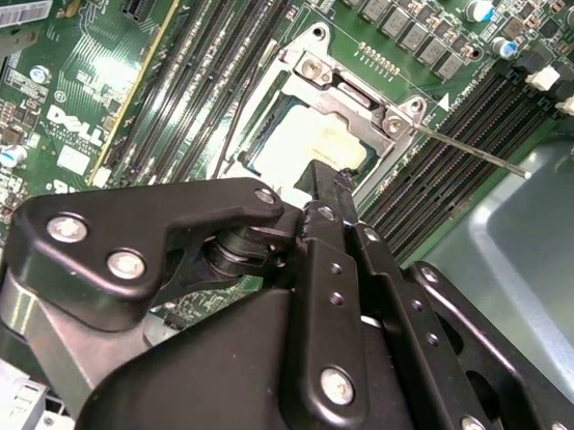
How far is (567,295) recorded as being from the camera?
15.5 cm

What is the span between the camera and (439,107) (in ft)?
0.617

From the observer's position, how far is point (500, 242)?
0.644 feet

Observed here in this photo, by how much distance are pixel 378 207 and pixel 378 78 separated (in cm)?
6.6

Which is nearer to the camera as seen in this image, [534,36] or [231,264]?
[231,264]

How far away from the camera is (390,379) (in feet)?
0.257

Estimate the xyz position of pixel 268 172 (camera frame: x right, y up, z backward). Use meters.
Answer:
(-0.009, 0.020, -0.197)

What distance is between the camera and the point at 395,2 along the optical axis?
0.164 meters

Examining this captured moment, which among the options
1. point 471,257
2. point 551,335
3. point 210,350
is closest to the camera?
point 210,350

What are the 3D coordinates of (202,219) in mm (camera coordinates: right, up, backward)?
(-19, -1, -91)

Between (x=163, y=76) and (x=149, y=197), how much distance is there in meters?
0.112

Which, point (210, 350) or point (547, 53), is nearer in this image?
point (210, 350)

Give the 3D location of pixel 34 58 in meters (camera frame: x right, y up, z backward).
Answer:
(-0.110, 0.068, -0.178)

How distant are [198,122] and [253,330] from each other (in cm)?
13.7

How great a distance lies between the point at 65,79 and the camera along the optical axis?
0.600ft

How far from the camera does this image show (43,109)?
0.624 ft

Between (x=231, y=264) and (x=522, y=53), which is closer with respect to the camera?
(x=231, y=264)

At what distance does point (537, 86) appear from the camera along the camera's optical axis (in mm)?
166

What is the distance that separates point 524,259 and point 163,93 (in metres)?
0.177

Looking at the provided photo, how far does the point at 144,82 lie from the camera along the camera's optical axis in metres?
0.181

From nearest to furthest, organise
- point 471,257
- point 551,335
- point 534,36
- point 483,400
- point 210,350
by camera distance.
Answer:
point 210,350 → point 483,400 → point 551,335 → point 534,36 → point 471,257

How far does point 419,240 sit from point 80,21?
7.63 inches
